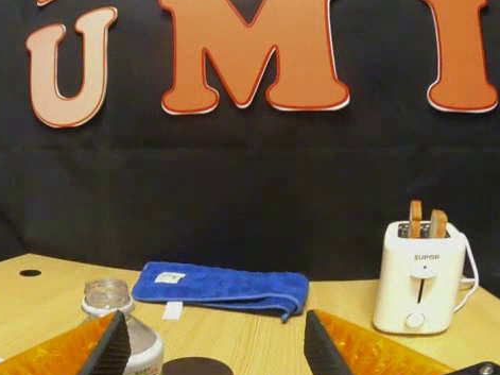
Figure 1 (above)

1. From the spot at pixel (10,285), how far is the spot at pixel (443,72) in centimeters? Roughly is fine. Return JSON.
{"result_cm": 96}
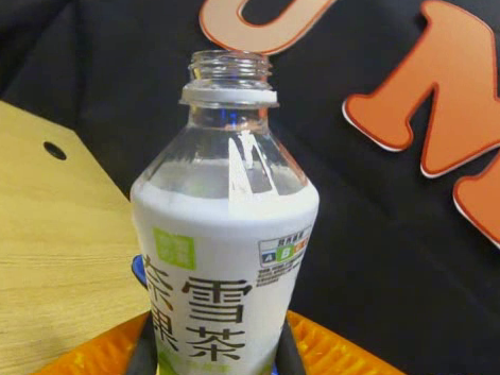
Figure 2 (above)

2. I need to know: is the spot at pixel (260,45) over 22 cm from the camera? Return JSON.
{"result": true}
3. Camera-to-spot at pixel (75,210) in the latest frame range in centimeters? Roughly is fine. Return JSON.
{"result_cm": 48}
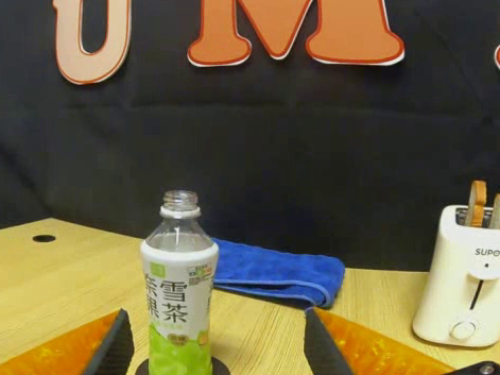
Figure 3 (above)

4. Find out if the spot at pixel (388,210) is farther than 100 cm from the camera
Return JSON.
{"result": false}
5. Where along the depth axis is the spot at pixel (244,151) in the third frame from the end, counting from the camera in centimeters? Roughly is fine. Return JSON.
{"result_cm": 62}
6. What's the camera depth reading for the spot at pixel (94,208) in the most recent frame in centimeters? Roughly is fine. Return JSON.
{"result_cm": 69}
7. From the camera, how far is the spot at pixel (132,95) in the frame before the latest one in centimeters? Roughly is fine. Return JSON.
{"result_cm": 63}
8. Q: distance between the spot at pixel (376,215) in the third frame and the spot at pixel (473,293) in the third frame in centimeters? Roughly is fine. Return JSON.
{"result_cm": 24}
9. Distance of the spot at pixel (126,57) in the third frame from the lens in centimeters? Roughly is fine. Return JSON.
{"result_cm": 58}
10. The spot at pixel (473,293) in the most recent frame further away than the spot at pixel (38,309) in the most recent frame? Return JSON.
{"result": false}
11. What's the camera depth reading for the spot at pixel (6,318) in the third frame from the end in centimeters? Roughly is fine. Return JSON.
{"result_cm": 42}
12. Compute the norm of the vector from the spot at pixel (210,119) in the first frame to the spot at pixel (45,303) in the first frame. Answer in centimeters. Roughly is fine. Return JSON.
{"result_cm": 50}
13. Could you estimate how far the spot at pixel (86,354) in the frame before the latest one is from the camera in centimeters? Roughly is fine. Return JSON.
{"result_cm": 10}
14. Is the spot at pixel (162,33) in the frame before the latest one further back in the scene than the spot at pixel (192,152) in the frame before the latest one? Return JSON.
{"result": true}
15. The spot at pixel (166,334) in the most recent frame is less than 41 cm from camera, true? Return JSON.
{"result": true}
